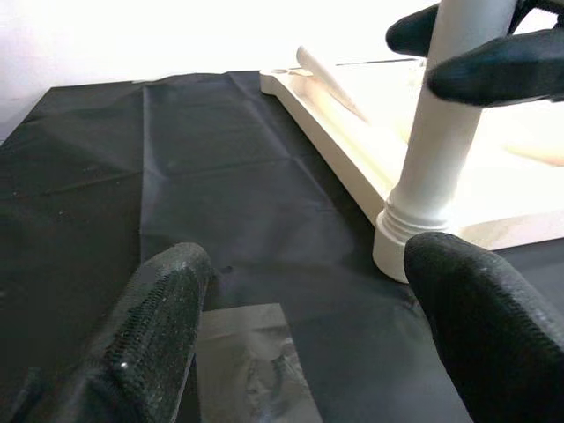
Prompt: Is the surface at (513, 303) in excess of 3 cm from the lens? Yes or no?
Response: yes

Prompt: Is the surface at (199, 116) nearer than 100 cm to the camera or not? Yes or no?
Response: yes

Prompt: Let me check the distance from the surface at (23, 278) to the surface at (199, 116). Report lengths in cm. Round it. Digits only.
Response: 32

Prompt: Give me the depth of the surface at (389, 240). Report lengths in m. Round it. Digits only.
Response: 0.24

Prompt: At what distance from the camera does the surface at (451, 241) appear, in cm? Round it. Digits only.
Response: 9

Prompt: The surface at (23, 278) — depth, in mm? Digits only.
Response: 251

